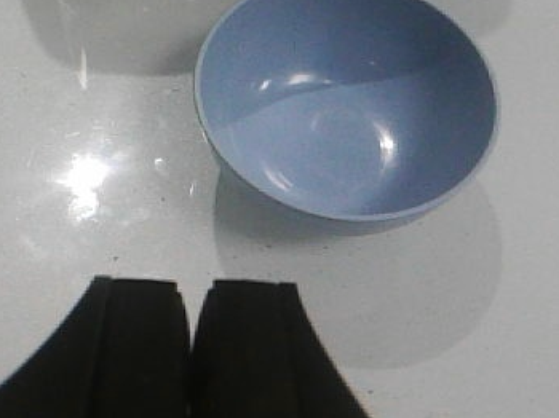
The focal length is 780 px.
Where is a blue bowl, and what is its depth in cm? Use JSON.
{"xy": [345, 98], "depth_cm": 40.5}
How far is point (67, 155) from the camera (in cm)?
39.5
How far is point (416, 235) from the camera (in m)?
0.375
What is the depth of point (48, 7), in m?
0.446
